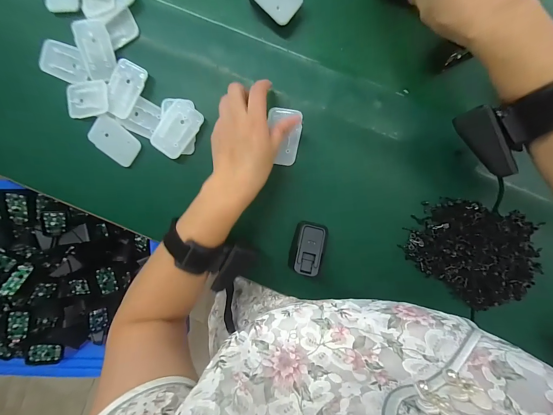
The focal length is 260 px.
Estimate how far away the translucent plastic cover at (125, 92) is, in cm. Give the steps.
Endpoints: (135, 64), (110, 113)
Physical span ≈ 7.2 cm
Span in the image = √((135 − 110)² + (113 − 64)²) = 55 px
Distance from the camera = focal length × physical span / span in the image = 260 × 7.2 / 55 = 34.0 cm
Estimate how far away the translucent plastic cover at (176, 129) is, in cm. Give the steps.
Endpoints: (190, 100), (163, 154)
Physical span ≈ 7.7 cm
Span in the image = √((190 − 163)² + (154 − 100)²) = 60 px
Distance from the camera = focal length × physical span / span in the image = 260 × 7.7 / 60 = 33.4 cm
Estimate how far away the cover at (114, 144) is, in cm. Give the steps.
Endpoints: (92, 124), (136, 156)
Physical span ≈ 7.3 cm
Span in the image = √((136 − 92)² + (156 − 124)²) = 54 px
Distance from the camera = focal length × physical span / span in the image = 260 × 7.3 / 54 = 35.1 cm
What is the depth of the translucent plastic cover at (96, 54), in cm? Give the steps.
Endpoints: (86, 19), (106, 81)
Physical span ≈ 8.2 cm
Span in the image = √((106 − 86)² + (81 − 19)²) = 65 px
Distance from the camera = focal length × physical span / span in the image = 260 × 8.2 / 65 = 32.8 cm
